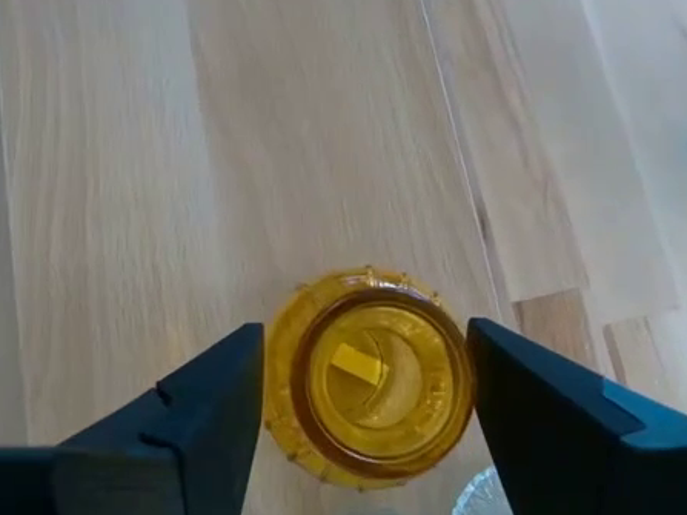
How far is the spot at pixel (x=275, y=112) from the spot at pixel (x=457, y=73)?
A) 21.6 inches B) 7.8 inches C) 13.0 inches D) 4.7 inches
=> D)
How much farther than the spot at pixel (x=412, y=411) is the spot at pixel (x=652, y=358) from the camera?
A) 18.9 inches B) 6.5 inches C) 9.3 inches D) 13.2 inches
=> B)
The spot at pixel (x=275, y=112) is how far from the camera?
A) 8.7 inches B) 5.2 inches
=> A)
